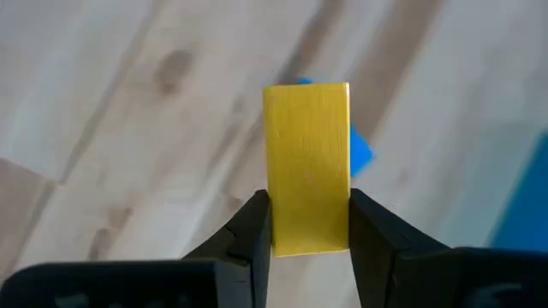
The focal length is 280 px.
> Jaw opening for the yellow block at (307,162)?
2.8 centimetres
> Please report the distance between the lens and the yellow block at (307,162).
9.3 centimetres
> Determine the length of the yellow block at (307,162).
5.8 centimetres
